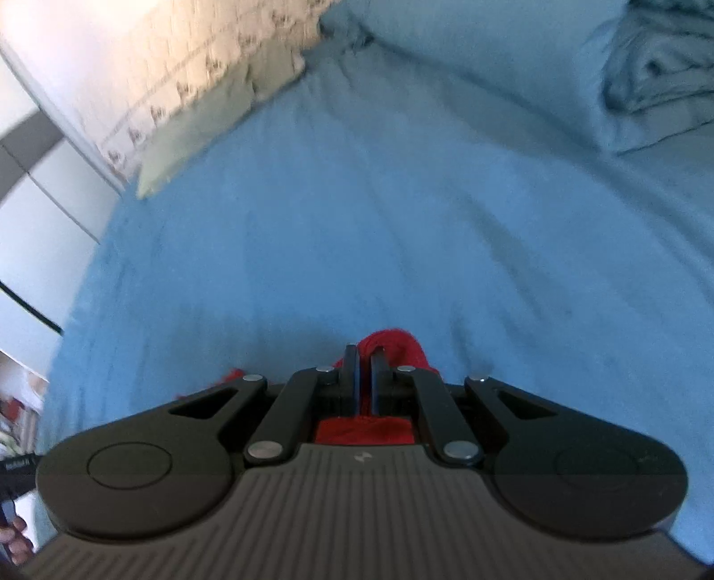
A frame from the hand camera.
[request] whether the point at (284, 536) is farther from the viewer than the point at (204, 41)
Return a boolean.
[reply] False
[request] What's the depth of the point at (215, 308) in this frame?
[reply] 14.2 inches.
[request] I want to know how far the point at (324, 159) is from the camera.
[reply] 16.9 inches.
